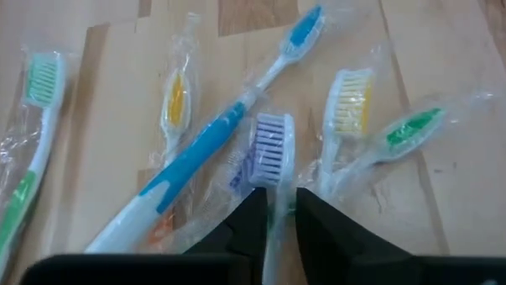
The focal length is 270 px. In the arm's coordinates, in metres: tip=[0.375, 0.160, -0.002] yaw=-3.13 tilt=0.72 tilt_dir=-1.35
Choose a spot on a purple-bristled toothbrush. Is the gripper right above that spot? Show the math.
Purple-bristled toothbrush: at (272, 151)
Where the gripper would land: (282, 200)
Error right in the picture ~ -0.003 m
Error up in the picture ~ 0.021 m
Picture right, in the arm's axes = (cos(yaw), sin(yaw)) = (cos(-3.13), sin(-3.13)) = (-1.000, -0.012)
Picture up, in the arm's axes = (-sin(yaw), cos(yaw)) = (0.012, -1.000)
Move = error right * picture right + error up * picture up = -0.003 * (-1.000, -0.012) + 0.021 * (0.012, -1.000) = (0.003, -0.021) m
Target = tip + move = (0.375, 0.160) + (0.003, -0.021) = (0.378, 0.139) m
Length of the move = sqrt(0.003**2 + (-0.021)**2) = 0.021 m
Lined up (within 0.02 m)? 0.021 >= 0.02, so no
